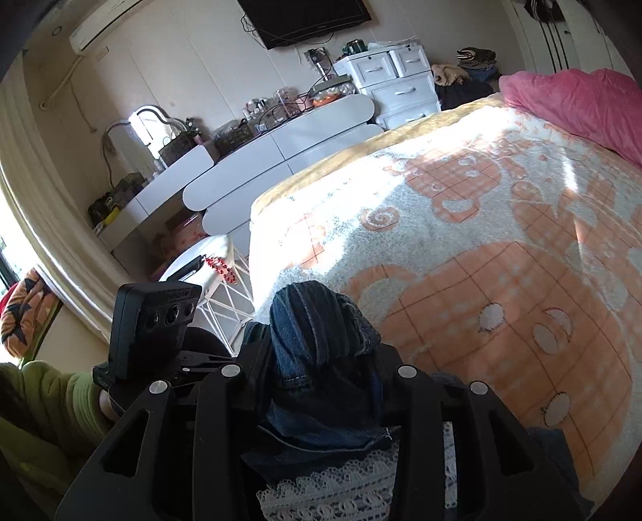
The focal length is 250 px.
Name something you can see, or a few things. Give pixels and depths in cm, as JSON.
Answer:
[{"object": "bed", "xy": [502, 241], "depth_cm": 24.1}]

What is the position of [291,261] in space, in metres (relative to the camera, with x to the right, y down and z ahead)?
(-0.046, -0.003, 0.400)

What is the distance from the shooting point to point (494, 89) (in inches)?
42.53

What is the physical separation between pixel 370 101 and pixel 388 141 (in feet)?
2.693

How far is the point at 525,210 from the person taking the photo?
9.82 inches

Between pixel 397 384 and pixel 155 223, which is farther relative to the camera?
pixel 155 223

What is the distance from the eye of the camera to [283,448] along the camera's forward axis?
0.117 meters

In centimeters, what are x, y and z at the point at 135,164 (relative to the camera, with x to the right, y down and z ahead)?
(-137.3, -74.0, 135.1)

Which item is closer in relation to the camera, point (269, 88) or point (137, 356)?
point (137, 356)

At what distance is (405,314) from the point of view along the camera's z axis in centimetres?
24.3

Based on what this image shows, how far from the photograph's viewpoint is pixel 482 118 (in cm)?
48.7

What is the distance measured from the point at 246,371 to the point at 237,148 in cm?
137.3

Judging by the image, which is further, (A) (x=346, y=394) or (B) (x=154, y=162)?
(B) (x=154, y=162)

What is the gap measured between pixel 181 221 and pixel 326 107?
125.5 centimetres

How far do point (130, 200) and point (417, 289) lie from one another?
5.473 feet

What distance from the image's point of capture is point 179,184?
1.130 meters

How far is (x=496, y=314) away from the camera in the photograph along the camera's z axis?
19.2cm

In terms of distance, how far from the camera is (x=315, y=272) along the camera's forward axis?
35.5cm
